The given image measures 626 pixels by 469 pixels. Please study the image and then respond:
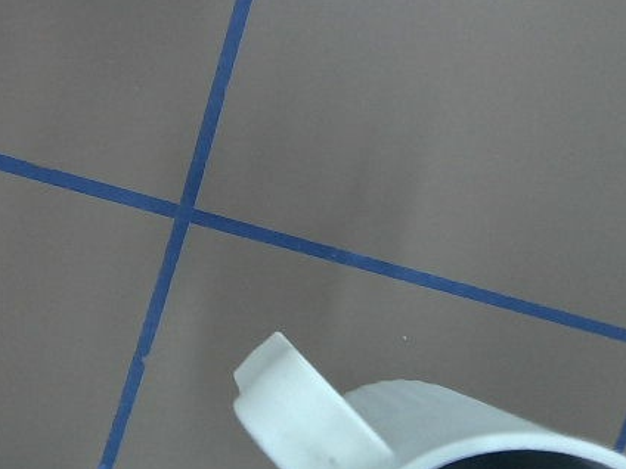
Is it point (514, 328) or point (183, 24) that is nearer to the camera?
point (183, 24)

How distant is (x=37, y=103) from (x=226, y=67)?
0.392ft

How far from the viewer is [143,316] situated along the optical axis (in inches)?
17.72

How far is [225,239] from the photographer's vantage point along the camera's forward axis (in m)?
0.455

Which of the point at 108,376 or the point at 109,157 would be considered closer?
the point at 109,157

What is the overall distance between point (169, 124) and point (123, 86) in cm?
3.7

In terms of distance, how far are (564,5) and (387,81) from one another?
0.454 feet

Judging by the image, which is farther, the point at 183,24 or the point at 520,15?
the point at 520,15

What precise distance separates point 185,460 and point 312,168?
222 millimetres

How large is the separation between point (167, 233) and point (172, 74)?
0.103 meters

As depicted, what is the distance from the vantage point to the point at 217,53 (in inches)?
16.84

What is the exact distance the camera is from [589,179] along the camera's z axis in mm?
522

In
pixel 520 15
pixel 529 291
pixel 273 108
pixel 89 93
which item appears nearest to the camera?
pixel 89 93

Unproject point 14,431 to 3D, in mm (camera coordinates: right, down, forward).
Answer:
(-197, 130, 441)

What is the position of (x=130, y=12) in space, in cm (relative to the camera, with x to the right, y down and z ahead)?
(-11.1, -13.6, 40.8)

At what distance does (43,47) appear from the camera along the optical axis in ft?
1.306

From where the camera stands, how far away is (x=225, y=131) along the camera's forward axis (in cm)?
44.0

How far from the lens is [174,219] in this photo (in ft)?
1.451

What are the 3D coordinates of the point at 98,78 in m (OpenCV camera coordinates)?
(-0.132, -0.096, 0.411)

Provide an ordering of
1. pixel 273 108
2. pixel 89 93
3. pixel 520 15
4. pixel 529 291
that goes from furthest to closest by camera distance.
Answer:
pixel 529 291 → pixel 520 15 → pixel 273 108 → pixel 89 93

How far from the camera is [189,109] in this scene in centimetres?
43.0

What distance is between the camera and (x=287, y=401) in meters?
0.125

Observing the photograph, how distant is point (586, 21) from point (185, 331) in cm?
35.3
